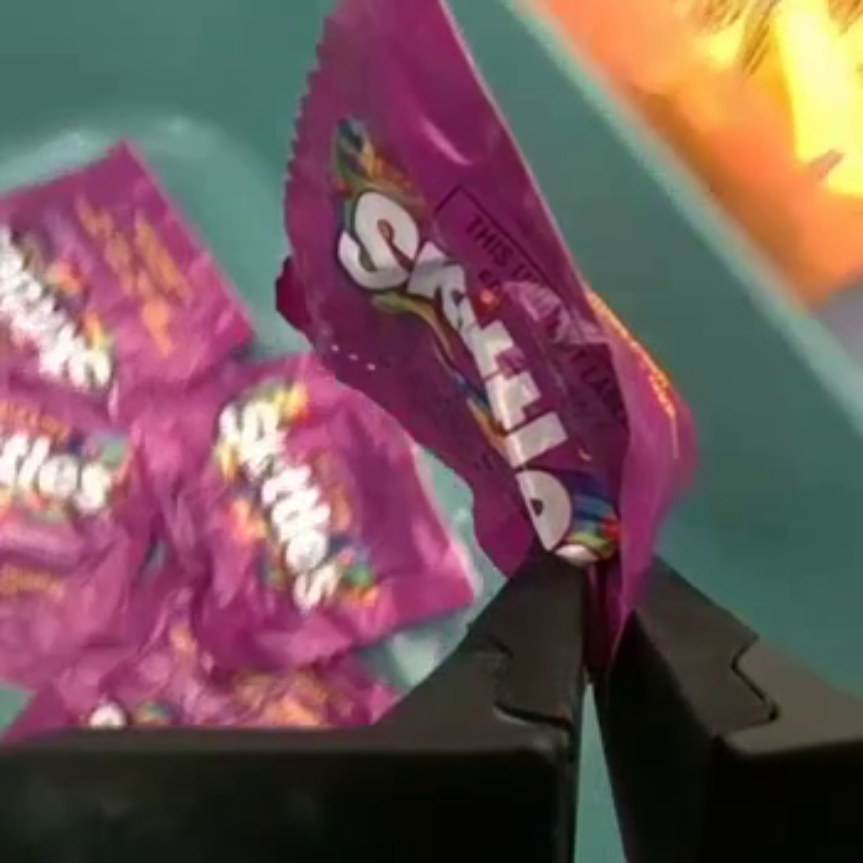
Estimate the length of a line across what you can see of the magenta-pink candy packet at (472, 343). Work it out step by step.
Real span: about 6.9 cm
Edges: (311, 69), (628, 607)
Apparent span = sqrt((628 - 311)^2 + (607 - 69)^2) = 624 px
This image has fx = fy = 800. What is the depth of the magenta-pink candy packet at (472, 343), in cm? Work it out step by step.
Depth = focal length * real span / apparent span = 800 * 6.9 / 624 = 8.8 cm
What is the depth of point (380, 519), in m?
0.206
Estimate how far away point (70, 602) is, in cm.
18.4
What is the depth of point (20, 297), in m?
0.211
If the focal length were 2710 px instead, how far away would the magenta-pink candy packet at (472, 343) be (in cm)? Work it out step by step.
Depth = focal length * real span / apparent span = 2710 * 6.9 / 624 = 30.0 cm
